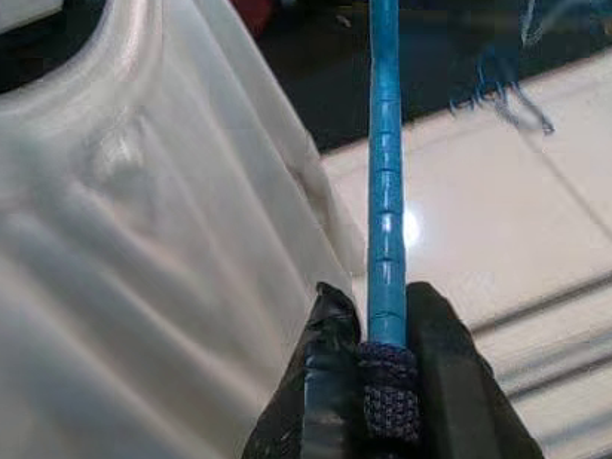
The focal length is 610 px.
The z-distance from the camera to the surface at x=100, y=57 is 226 mm.
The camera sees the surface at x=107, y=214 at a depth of 215 mm.
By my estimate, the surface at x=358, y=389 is 73 mm from the camera.
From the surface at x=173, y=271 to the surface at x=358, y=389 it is 182 mm.
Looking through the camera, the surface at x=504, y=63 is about 1283 mm away.
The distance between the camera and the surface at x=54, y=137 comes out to 199 mm.
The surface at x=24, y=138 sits 187 mm from the camera.
